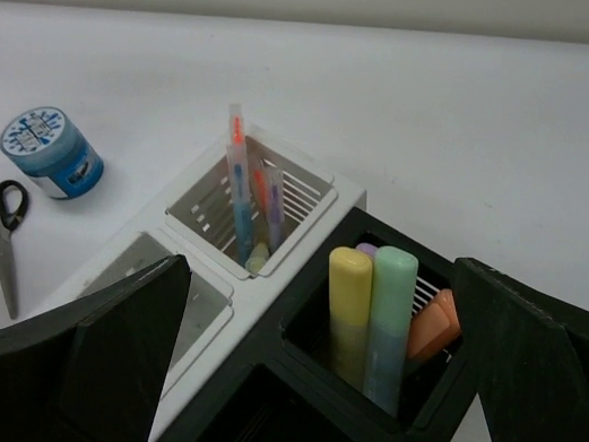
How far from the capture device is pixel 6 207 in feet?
1.53

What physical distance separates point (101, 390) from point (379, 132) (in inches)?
15.79

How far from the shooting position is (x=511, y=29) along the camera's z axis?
504 mm

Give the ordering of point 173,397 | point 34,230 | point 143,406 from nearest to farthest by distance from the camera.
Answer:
point 143,406
point 173,397
point 34,230

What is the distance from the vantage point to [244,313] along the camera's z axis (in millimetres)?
237

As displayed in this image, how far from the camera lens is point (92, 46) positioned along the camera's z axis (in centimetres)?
59.2

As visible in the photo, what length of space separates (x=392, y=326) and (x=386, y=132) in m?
0.27

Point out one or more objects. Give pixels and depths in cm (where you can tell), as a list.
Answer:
- white organizer (257, 287): 24.4 cm
- black mesh holder (288, 360)

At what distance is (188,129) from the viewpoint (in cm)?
49.2

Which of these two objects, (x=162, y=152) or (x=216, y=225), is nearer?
(x=216, y=225)

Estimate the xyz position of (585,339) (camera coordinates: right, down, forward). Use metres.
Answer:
(0.050, 0.020, 0.074)

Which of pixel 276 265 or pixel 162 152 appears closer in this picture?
pixel 276 265

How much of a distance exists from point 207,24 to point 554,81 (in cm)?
43.2

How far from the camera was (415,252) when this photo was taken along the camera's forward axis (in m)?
0.24

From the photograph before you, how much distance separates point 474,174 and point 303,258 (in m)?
0.24

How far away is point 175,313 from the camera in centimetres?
14.2

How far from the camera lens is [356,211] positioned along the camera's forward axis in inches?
10.21

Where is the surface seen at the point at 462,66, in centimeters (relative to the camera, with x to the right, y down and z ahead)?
(19.1, -17.6, 48.8)
